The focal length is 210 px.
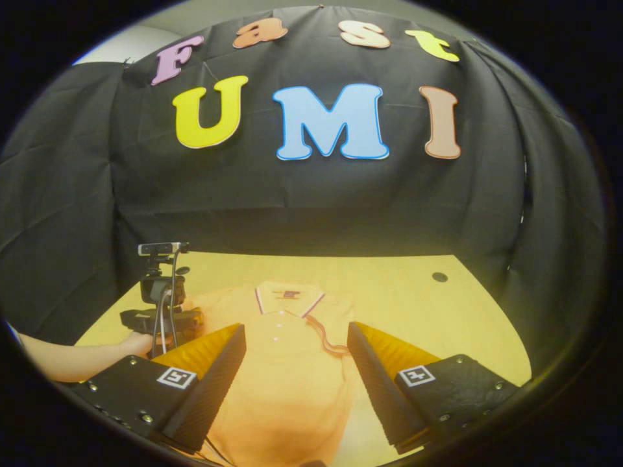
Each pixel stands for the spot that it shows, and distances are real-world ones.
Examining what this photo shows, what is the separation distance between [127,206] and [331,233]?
94.8 centimetres

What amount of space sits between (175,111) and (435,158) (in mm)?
966

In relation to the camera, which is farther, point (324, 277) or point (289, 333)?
point (324, 277)

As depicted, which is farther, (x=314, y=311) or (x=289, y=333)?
(x=314, y=311)

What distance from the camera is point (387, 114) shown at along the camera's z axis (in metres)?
0.520

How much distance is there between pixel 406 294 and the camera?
1.579 feet

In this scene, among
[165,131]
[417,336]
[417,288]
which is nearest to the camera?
[417,336]

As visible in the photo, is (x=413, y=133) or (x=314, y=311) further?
(x=413, y=133)

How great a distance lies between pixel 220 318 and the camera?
399mm

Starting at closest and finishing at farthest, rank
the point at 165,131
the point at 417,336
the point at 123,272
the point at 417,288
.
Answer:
the point at 417,336 < the point at 417,288 < the point at 165,131 < the point at 123,272

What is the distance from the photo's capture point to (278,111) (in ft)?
1.834

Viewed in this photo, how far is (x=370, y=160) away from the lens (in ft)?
1.949

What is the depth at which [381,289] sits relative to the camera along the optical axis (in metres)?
0.509

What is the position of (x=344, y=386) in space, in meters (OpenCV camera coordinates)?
(0.064, 0.290, 0.255)

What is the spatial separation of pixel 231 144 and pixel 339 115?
372 millimetres

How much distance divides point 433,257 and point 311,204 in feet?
1.570

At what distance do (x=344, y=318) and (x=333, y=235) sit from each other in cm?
35.4

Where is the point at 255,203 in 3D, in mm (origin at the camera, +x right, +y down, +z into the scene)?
(-190, -118, 682)

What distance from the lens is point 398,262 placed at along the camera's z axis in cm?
62.9

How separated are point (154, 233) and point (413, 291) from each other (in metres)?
1.022

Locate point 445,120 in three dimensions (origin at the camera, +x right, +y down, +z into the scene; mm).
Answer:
(452, -422, 475)

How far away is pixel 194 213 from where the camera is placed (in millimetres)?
706

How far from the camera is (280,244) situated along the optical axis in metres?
0.730
